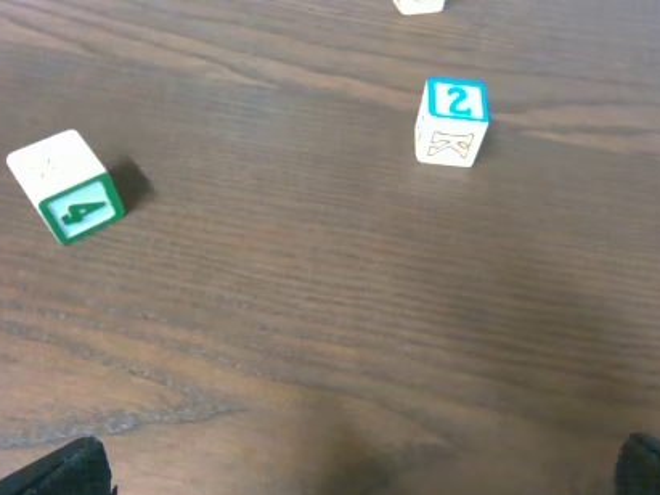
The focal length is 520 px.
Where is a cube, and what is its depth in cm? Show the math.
Position in the image: (61, 175)
Opposite edges: (41, 142), (94, 230)
Apparent size = sqrt((94 - 41)^2 + (230 - 142)^2) = 103 px
Physical size ≈ 4.1 cm
Distance from the camera = focal length * physical size / apparent size = 520 * 4.1 / 103 = 20.7 cm
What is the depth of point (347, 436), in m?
0.193
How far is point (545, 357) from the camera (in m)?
0.217
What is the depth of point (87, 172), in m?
0.209
